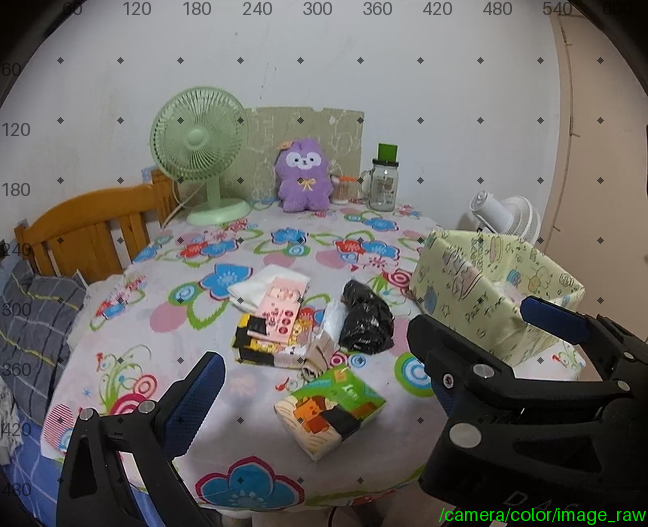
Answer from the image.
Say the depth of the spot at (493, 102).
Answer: ~0.601 m
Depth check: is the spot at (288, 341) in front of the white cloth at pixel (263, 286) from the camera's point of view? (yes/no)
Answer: yes
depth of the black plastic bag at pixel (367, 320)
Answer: ~0.248 m
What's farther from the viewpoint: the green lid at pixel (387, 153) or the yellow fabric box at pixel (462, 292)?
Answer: the green lid
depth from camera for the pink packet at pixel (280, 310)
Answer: ~0.245 m
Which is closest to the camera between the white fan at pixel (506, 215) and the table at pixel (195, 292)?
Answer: the table
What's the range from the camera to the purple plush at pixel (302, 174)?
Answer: ~0.576 m
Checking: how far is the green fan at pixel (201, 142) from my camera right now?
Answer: ~0.388 m
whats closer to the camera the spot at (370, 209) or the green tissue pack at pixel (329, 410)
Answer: the green tissue pack at pixel (329, 410)
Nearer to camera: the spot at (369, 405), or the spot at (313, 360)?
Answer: the spot at (369, 405)
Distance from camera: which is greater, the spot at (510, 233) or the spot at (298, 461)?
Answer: the spot at (510, 233)
